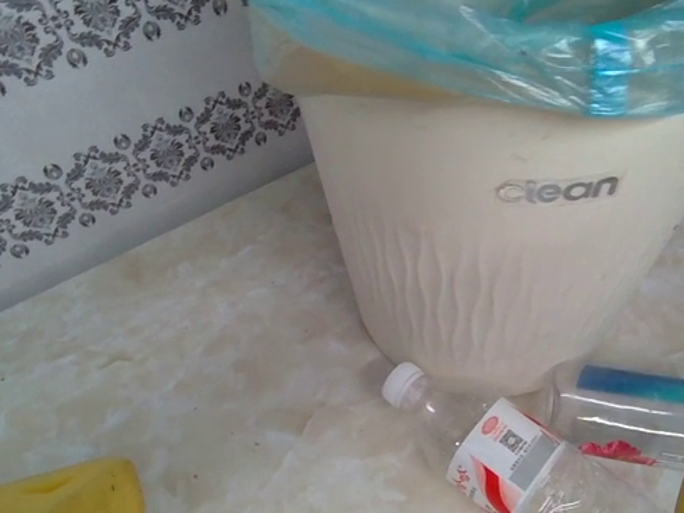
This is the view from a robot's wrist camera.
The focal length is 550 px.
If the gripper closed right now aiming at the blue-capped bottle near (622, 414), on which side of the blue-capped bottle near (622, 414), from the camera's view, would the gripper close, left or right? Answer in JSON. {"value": "left"}
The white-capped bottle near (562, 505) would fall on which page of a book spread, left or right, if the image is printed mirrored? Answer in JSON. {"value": "left"}
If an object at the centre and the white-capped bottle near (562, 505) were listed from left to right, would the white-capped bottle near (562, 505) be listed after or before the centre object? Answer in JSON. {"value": "after"}
